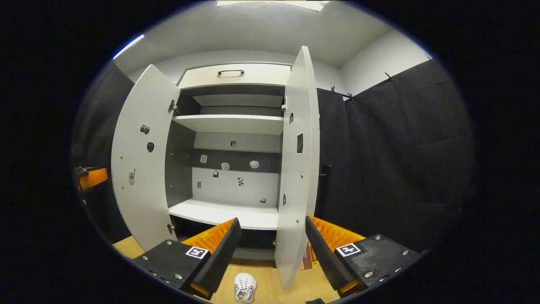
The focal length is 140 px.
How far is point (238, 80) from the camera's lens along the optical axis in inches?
20.94

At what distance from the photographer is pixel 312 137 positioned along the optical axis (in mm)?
226

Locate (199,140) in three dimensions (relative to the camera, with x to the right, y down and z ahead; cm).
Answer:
(-45.6, -10.8, 77.1)

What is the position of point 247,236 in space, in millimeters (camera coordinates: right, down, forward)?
(-135, 528, 637)

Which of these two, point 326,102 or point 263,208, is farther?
point 326,102

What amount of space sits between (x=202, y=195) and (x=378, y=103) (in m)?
1.48

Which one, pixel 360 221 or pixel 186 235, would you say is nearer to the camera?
pixel 186 235

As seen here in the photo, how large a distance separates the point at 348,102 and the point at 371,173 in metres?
0.78

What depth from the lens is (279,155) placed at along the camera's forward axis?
81.8cm

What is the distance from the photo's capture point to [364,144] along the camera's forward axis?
34.91 inches

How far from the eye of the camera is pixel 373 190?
29.39 inches

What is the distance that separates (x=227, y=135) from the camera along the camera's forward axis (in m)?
0.80

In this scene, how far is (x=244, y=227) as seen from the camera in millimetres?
456

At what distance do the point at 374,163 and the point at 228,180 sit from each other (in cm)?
102.2

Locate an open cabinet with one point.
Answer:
[230,124]

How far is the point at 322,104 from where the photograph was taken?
3.350ft

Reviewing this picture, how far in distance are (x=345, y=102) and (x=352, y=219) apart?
3.979ft

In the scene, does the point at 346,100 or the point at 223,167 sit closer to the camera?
the point at 223,167
